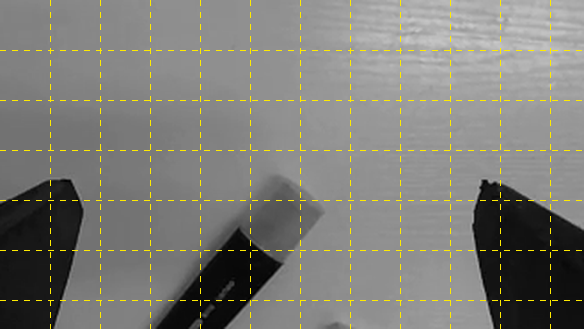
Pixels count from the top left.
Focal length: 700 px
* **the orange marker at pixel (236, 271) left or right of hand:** left
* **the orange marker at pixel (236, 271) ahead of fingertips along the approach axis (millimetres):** 68
